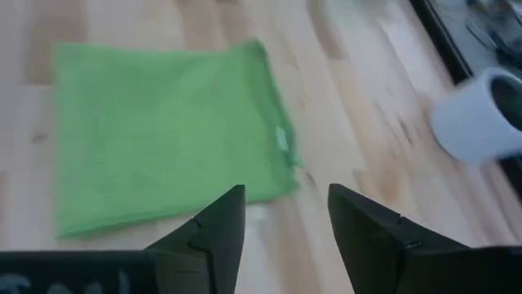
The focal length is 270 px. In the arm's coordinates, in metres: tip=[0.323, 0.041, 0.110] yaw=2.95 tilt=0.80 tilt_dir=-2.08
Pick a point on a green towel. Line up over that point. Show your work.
Green towel: pixel (176, 131)
Where the gripper would land: (227, 225)
Error right in the image ~ -0.049 m
Error up in the image ~ 0.081 m
Image right, in the arm's axes = (cos(yaw), sin(yaw)) = (cos(2.95), sin(2.95)) = (-0.982, 0.190)
Image up, in the arm's axes = (-sin(yaw), cos(yaw)) = (-0.190, -0.982)
Move = error right * image right + error up * image up = -0.049 * (-0.982, 0.190) + 0.081 * (-0.190, -0.982) = (0.033, -0.089) m
New position = tip + move = (0.323, 0.041) + (0.033, -0.089) = (0.356, -0.048) m
Distance to move = sqrt(0.033**2 + (-0.089)**2) = 0.095 m
Lined up already (within 0.02 m)? 0.095 >= 0.02, so no
